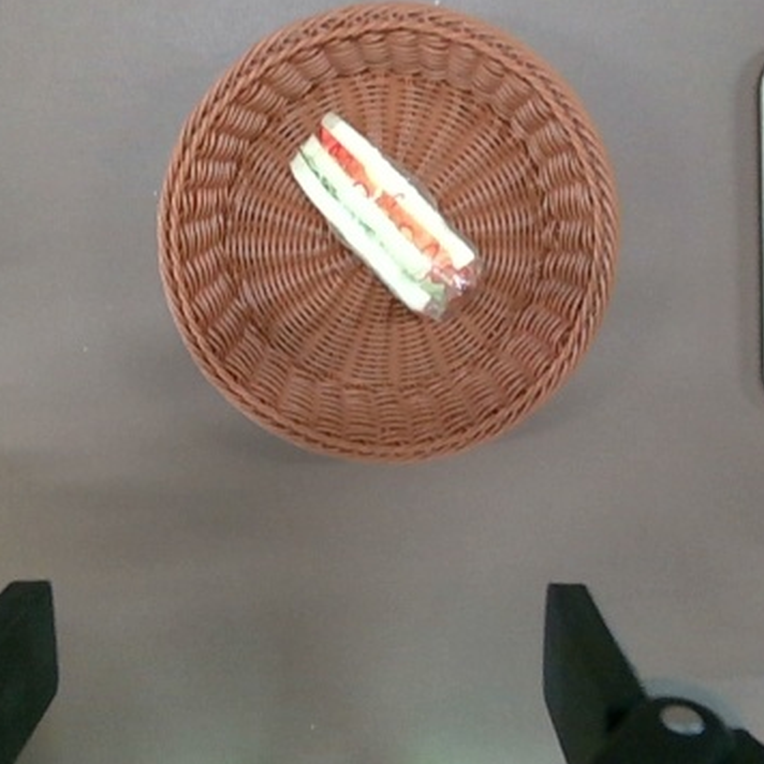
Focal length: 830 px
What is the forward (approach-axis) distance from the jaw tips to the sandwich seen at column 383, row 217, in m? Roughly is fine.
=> 0.34 meters.
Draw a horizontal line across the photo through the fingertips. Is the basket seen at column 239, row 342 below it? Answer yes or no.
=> No.
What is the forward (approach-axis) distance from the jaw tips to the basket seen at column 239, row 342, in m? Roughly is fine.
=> 0.41 meters.
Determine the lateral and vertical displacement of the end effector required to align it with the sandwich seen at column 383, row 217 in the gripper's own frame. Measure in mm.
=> 23 millimeters right; 62 millimeters up.
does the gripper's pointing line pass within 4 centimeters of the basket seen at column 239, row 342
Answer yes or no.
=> No.
